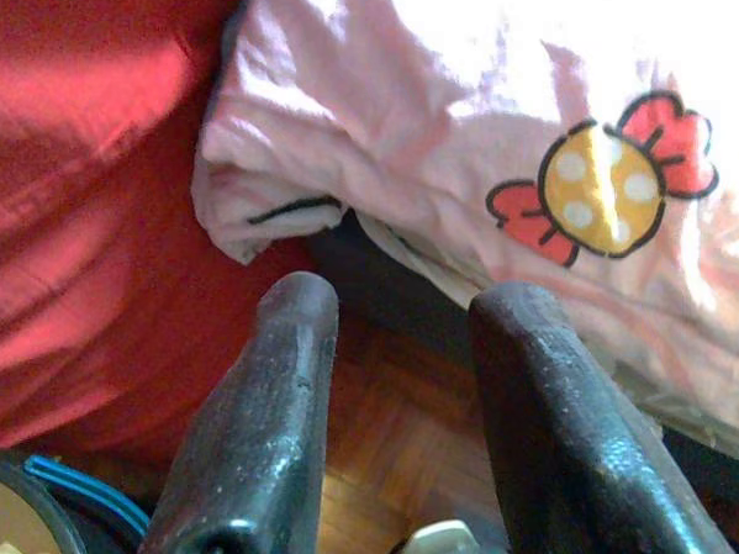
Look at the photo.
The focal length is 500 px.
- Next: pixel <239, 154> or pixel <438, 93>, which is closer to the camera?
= pixel <438, 93>
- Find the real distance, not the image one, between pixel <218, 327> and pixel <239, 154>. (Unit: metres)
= 0.228
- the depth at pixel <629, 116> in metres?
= 0.244
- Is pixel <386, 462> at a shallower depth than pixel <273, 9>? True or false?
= False
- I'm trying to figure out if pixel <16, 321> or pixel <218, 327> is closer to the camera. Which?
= pixel <16, 321>
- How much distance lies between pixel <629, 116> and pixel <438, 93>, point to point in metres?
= 0.096
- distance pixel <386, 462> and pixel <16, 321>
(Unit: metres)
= 0.438
